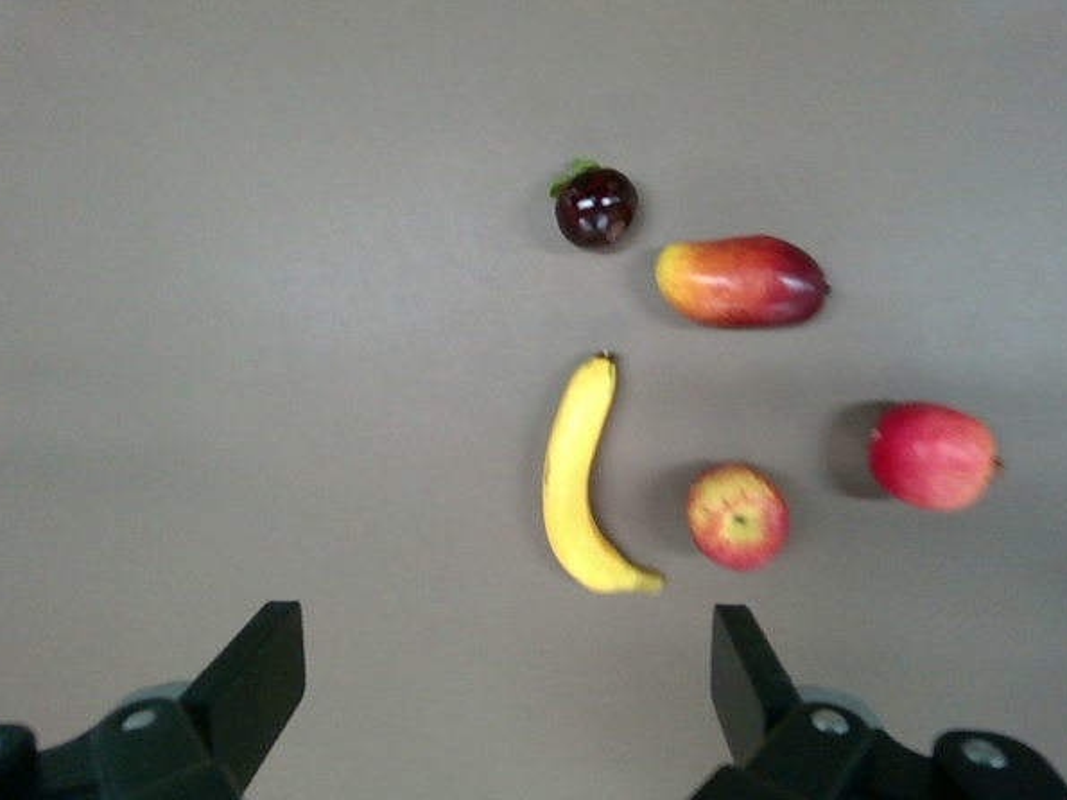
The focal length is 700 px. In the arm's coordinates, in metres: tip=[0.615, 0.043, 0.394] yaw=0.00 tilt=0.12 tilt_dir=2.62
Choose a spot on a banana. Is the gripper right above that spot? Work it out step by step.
Banana: pixel (581, 479)
Going straight down, the gripper lands at: (587, 443)
Offset right in the picture ~ -0.004 m
Offset up in the picture ~ -0.027 m
Picture right, in the arm's axes = (cos(yaw), sin(yaw)) = (cos(0.00), sin(0.00)) = (1.000, 0.000)
Picture up, in the arm's axes = (-sin(yaw), cos(yaw)) = (0.000, 1.000)
Move = offset right * picture right + offset up * picture up = -0.004 * (1.000, 0.000) + (-0.027) * (0.000, 1.000) = (-0.004, -0.027) m
New position = tip + move = (0.615, 0.043) + (-0.004, -0.027) = (0.611, 0.016) m
Distance to move = sqrt((-0.004)**2 + (-0.027)**2) = 0.027 m
Lined up (within 0.02 m)? 0.027 >= 0.02, so no
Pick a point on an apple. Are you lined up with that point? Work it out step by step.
Apple: pixel (737, 513)
Going straight down, the gripper lands at: (587, 443)
Offset right in the picture ~ 0.107 m
Offset up in the picture ~ -0.046 m
Picture right, in the arm's axes = (cos(yaw), sin(yaw)) = (cos(0.00), sin(0.00)) = (1.000, 0.000)
Picture up, in the arm's axes = (-sin(yaw), cos(yaw)) = (0.000, 1.000)
Move = offset right * picture right + offset up * picture up = 0.107 * (1.000, 0.000) + (-0.046) * (0.000, 1.000) = (0.107, -0.046) m
New position = tip + move = (0.615, 0.043) + (0.107, -0.046) = (0.722, -0.003) m
Distance to move = sqrt(0.107**2 + (-0.046)**2) = 0.116 m
Lined up (within 0.02 m)? 0.116 >= 0.02, so no
